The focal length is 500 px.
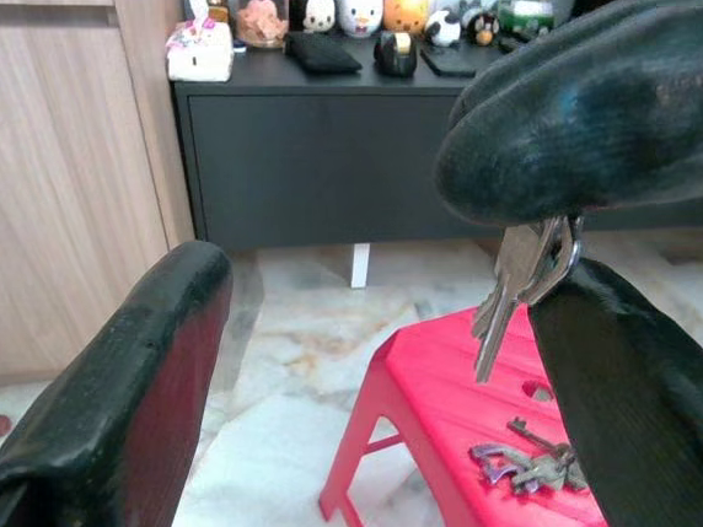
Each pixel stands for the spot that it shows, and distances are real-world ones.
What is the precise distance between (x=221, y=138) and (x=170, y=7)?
22.9 centimetres

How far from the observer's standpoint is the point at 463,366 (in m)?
0.543

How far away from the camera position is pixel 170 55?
772 millimetres

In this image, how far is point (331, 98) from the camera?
2.821ft

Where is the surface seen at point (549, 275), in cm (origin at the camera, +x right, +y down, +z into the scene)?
(3.4, 0.2, 8.4)

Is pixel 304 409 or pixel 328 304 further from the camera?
pixel 328 304

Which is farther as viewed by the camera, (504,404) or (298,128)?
(298,128)

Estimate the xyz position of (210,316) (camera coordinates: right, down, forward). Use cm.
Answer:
(-2.4, 0.9, 8.4)

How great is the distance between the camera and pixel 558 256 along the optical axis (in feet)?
0.270

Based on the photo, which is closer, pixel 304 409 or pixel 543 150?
pixel 543 150

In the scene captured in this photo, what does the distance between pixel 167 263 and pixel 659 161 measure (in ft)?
0.253

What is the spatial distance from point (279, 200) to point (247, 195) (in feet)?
0.204

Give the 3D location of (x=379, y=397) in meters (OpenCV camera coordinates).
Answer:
(0.032, 0.154, 0.567)

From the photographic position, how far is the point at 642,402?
65mm

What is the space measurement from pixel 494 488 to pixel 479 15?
3.413ft

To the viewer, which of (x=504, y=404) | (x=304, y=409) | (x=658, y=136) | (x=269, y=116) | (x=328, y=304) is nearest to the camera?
(x=658, y=136)

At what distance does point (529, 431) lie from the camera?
18.64 inches

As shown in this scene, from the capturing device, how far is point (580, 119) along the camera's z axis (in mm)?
65

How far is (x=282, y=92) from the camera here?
0.836 meters

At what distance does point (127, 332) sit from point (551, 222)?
6.5 centimetres

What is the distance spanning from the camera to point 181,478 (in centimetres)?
7.4

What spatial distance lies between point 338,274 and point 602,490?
1252 mm

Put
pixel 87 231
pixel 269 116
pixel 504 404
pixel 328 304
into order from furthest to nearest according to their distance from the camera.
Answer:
pixel 328 304 > pixel 269 116 > pixel 87 231 > pixel 504 404
